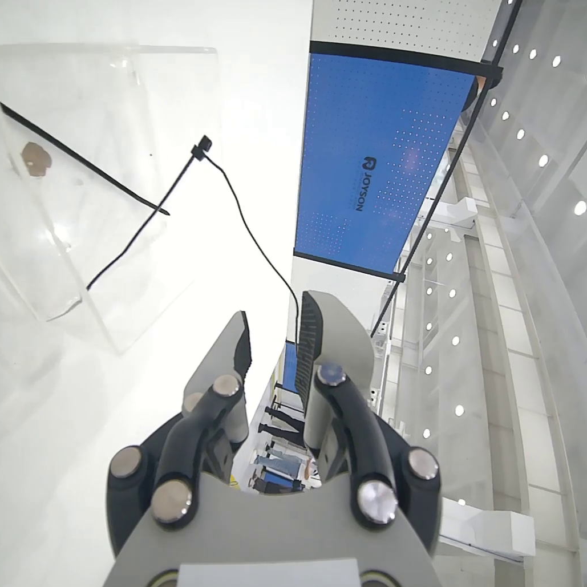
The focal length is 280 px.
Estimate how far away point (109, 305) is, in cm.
15.1
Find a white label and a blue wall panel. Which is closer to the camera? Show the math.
White label: at (273, 579), depth ~ 4.8 cm
Blue wall panel: at (381, 165), depth ~ 178.5 cm
Compare the depths: 4.8 < 178.5
Closer to the camera: white label
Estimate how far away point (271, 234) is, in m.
0.38
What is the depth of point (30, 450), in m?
0.13
